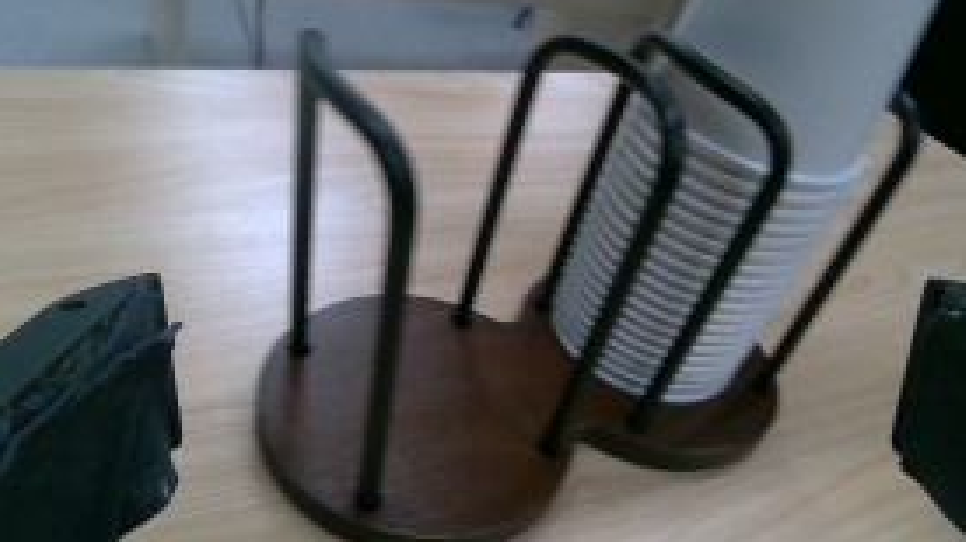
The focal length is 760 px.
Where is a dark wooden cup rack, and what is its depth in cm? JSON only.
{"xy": [428, 407], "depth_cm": 25.3}
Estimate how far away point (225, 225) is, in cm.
32.6
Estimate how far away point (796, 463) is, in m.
0.29
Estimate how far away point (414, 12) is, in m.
2.52
